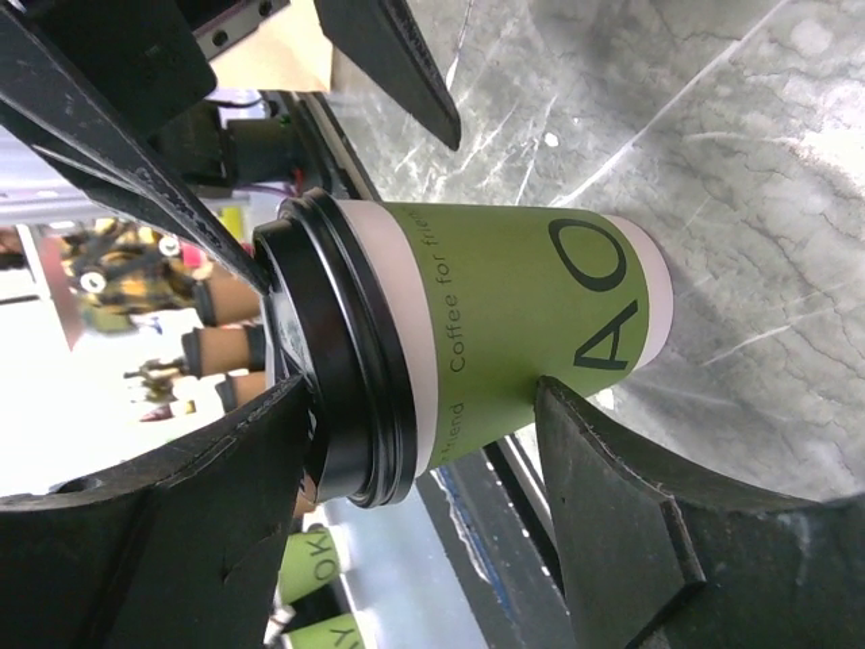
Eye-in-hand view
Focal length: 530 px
Operator: Does reaching the black lid at [331, 323] mean moving the hand left or right?
Robot: left
Operator: Distance from the end of the fingers to the cup at [430, 311], please. Answer in cm. Digits only.
Robot: 3.0
